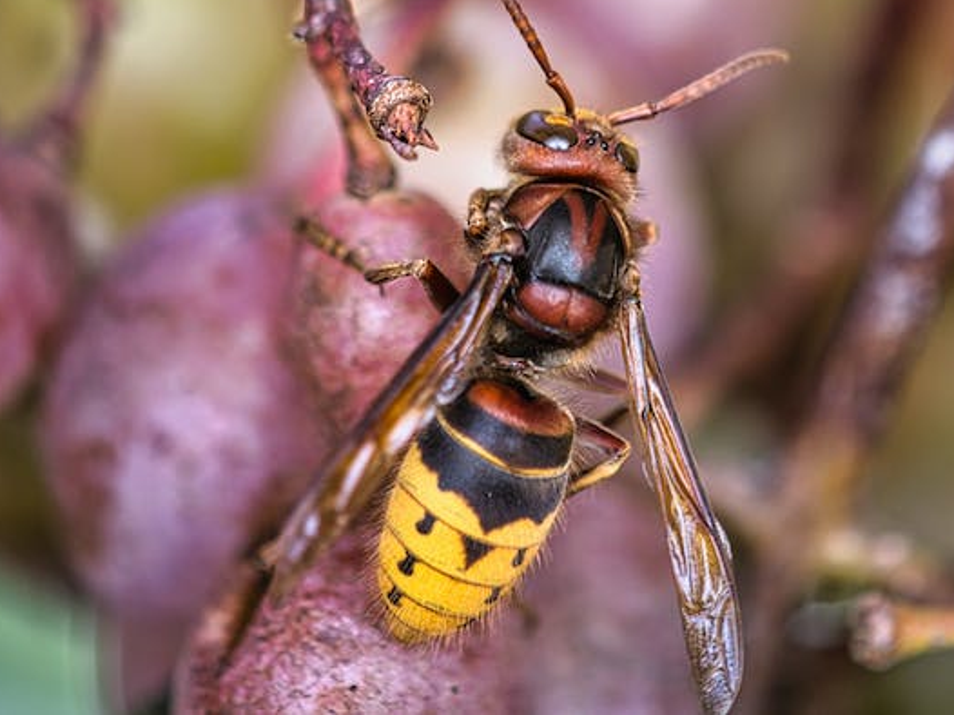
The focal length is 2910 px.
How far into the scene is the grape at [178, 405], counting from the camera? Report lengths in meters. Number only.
0.119
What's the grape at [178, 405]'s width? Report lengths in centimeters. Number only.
1.2
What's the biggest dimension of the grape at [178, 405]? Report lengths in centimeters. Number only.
1.8
